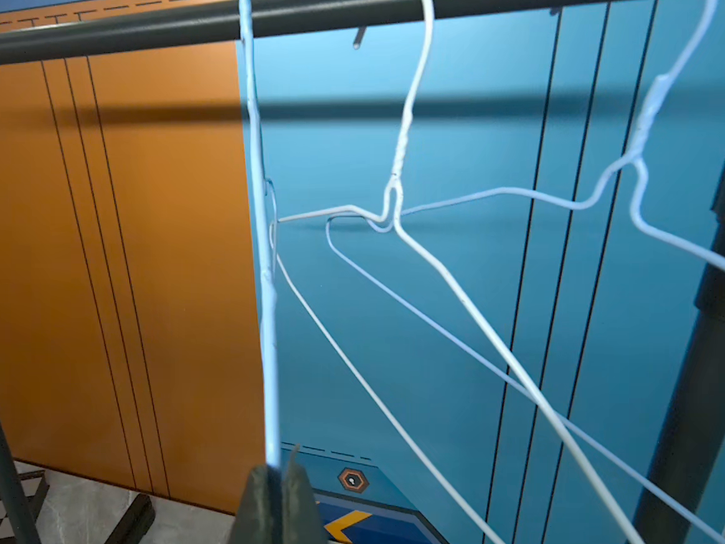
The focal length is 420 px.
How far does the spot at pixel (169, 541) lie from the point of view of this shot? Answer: It's roughly 0.657 meters from the lens.
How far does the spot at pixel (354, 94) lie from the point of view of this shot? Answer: It's roughly 0.459 meters from the lens.
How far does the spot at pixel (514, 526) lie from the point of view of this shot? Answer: It's roughly 0.664 meters from the lens.
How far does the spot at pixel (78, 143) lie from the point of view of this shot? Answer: It's roughly 0.500 meters from the lens.
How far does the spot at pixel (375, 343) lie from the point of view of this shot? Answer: It's roughly 0.576 meters from the lens.
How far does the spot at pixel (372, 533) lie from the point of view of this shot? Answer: It's roughly 0.696 meters from the lens.
